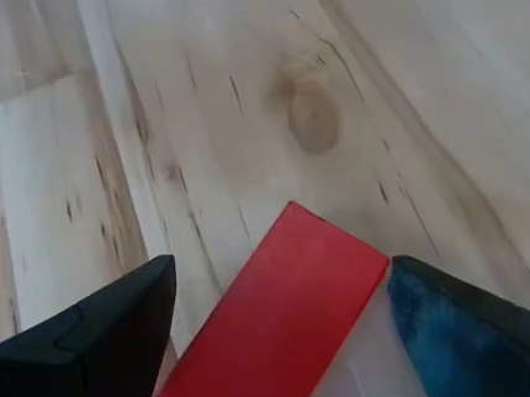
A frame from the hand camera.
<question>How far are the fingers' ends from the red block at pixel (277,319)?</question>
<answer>That's about 0.6 in.</answer>
